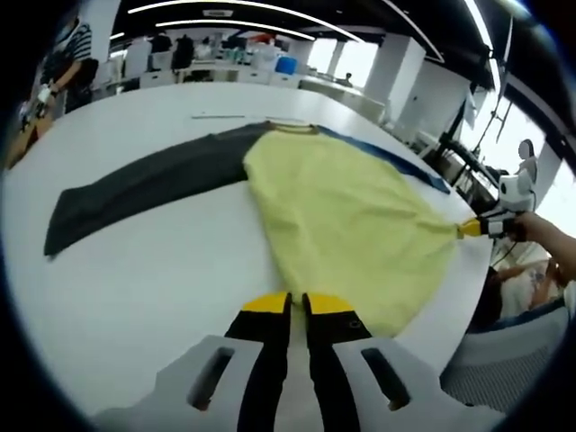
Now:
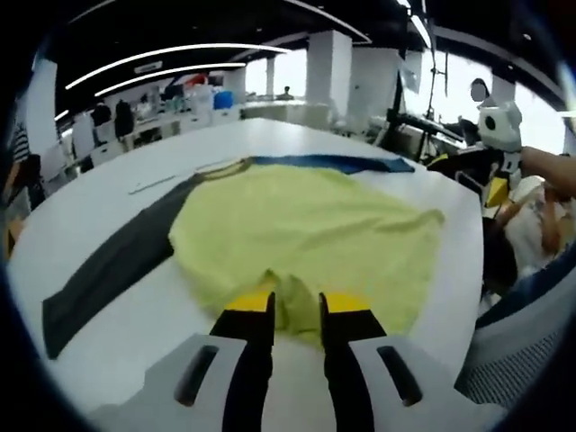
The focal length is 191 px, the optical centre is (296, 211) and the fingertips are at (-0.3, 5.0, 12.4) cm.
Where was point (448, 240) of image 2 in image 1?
[460, 254]
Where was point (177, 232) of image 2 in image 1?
[253, 162]
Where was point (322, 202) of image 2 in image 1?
[380, 185]
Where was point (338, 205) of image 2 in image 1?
[390, 193]
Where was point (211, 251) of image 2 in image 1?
[286, 188]
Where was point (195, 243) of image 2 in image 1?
[270, 177]
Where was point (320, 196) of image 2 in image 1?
[379, 180]
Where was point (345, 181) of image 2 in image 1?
[397, 177]
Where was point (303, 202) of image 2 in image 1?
[365, 179]
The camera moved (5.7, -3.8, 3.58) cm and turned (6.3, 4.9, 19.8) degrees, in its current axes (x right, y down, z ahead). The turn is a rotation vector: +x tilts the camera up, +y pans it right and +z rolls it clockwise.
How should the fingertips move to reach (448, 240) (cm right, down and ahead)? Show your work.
Match in image 1: (460, 254)
Lens distortion: too large to triangulate
Estimated depth ≈ 22.2 cm
Right of the camera ≈ 23.5 cm
Down from the camera ≈ 4.5 cm
Offset = (right, down, depth) - fingertips = (23.5, 4.5, 22.2) - (-0.3, 5.0, 12.4) = (23.8, -0.5, 9.8) cm
Between the fingers? no
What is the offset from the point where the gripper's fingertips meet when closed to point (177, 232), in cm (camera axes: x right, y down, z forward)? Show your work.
Match in image 1: (253, 162)
Lens distortion: too large to triangulate
Estimated depth ≈ 20.8 cm
Right of the camera ≈ -15.0 cm
Down from the camera ≈ 2.7 cm
Offset = (right, down, depth) - fingertips = (-15.0, 2.7, 20.8) - (-0.3, 5.0, 12.4) = (-14.7, -2.3, 8.4) cm
Between the fingers? no
